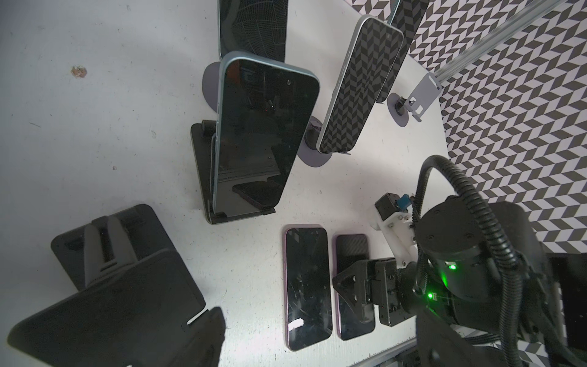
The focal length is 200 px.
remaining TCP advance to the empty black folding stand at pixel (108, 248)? 6.3 centimeters.
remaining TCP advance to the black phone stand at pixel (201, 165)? 17.2 centimeters.
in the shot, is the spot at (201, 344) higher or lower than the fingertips Lower.
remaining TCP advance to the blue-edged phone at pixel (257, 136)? 10.7 centimeters.
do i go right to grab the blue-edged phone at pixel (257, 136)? No.
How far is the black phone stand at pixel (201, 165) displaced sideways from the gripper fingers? Left 13.2 centimeters.
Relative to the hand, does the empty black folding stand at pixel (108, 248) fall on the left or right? Left.
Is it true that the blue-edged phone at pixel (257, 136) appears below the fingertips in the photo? No.
